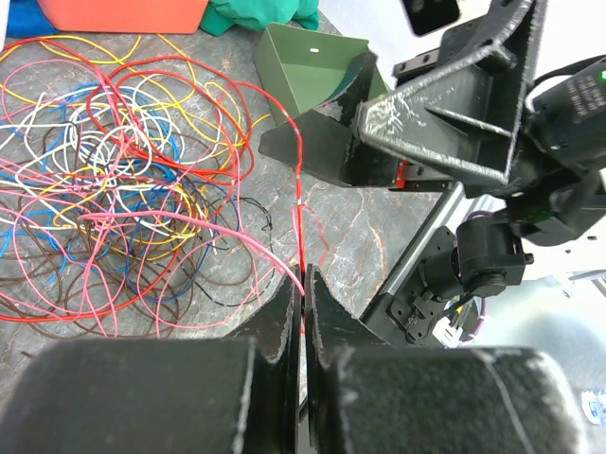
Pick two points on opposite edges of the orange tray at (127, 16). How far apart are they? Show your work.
Physical size ≈ 17.1 cm
Edges: (46, 16), (202, 16)
Size in pixels = 202 - 46 = 156 px
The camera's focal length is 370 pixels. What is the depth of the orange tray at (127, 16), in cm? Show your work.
Depth = focal length * physical size / size in pixels = 370 * 17.1 / 156 = 40.6 cm
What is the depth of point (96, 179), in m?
0.350
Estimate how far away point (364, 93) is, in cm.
26.8
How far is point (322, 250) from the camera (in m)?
0.472
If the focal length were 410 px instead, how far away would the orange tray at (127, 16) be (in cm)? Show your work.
Depth = focal length * physical size / size in pixels = 410 * 17.1 / 156 = 44.9 cm
